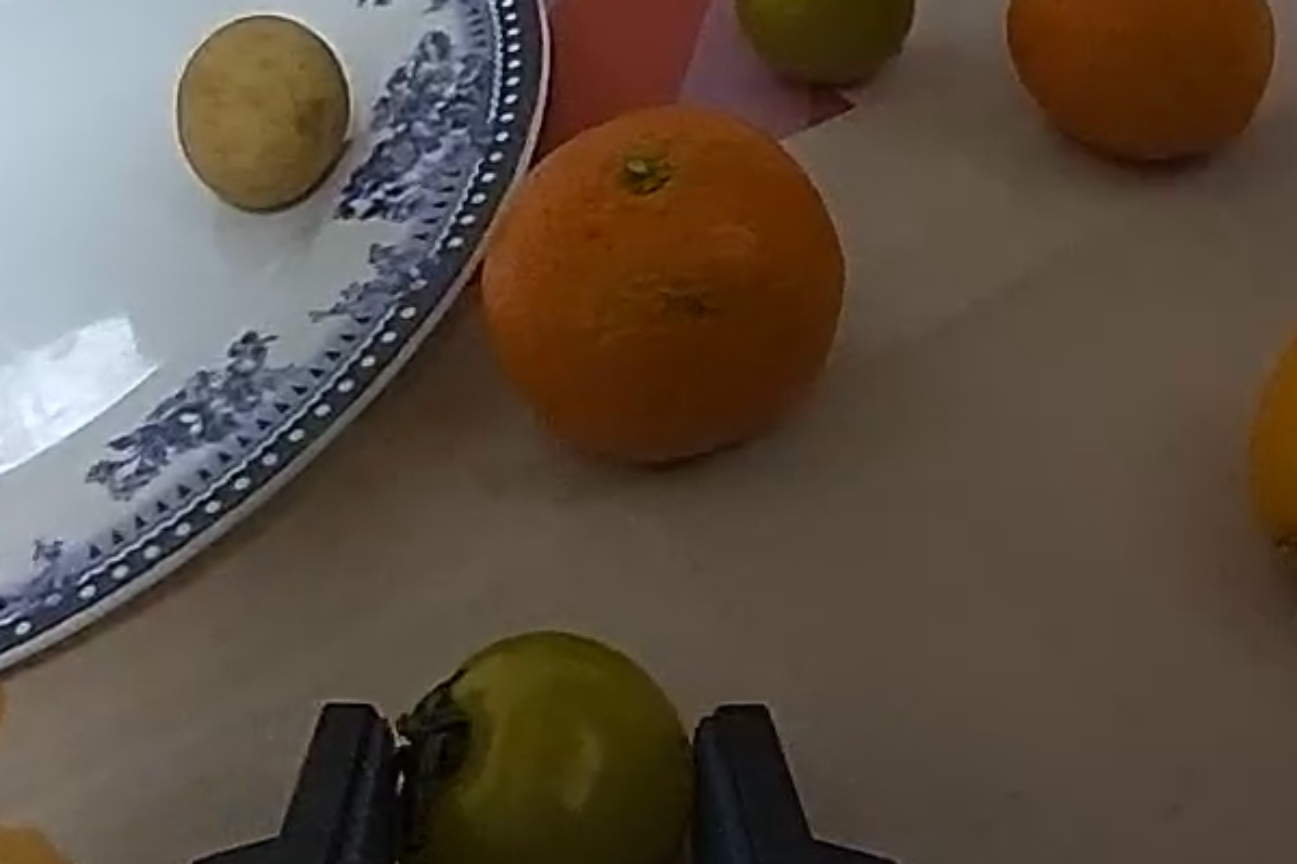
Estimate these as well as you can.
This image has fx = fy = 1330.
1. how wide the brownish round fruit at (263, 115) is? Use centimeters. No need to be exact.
My estimate is 3 centimeters.
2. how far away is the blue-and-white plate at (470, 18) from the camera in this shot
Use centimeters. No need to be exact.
Depth: 20 centimeters.
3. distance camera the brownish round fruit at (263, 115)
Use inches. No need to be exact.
The camera is 7 inches from the brownish round fruit at (263, 115).
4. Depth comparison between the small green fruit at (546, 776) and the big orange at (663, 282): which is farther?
The big orange is the farther one.
